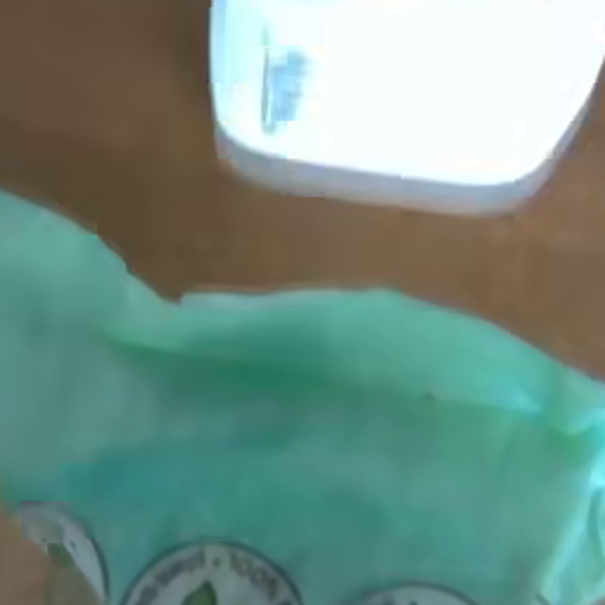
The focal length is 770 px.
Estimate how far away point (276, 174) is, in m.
0.231
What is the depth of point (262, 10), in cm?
17.2
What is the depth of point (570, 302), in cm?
22.3
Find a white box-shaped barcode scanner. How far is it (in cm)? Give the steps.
Position in the image: (416, 51)
Endpoints: (209, 72), (599, 72)
Size in pixels = 599 - 209 = 390 px
Actual size: about 9.0 cm
Depth = focal length * actual size / size in pixels = 770 * 9.0 / 390 = 17.8 cm
